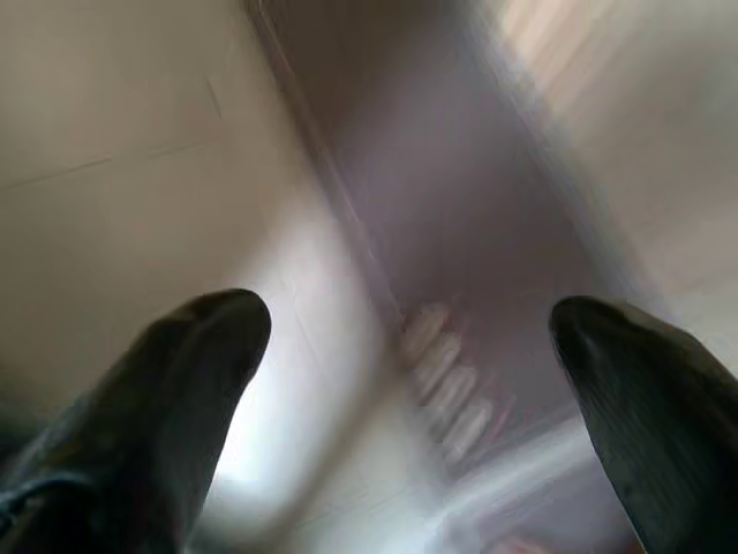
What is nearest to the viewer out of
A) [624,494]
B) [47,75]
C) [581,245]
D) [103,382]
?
[103,382]

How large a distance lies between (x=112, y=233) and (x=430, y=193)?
0.597 meters

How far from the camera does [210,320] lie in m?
0.077

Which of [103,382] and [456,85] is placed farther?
[456,85]

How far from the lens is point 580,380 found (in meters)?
0.089

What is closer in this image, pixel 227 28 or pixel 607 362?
pixel 607 362

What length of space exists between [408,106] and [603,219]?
46.5 cm

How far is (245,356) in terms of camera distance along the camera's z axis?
88 mm

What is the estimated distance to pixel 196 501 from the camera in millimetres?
72

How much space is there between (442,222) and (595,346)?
2.738 ft

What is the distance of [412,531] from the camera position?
912mm

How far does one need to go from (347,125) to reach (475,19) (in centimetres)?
30.1

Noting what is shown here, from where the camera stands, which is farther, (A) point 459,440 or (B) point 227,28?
(A) point 459,440

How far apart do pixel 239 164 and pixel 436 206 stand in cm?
38.0

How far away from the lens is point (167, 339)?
0.069m

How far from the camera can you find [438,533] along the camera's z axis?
3.045ft

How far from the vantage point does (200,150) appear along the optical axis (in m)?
0.848

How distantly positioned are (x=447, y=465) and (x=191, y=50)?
95.6 centimetres

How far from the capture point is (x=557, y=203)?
36.85 inches

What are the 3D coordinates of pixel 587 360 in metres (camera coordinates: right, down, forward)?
(0.039, 0.016, 0.084)

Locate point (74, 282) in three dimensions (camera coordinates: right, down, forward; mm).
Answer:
(-544, 18, 839)

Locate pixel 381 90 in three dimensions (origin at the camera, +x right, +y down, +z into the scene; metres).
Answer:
(0.016, -0.337, 0.861)

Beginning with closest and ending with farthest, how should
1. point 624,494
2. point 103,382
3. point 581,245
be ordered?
point 103,382
point 624,494
point 581,245
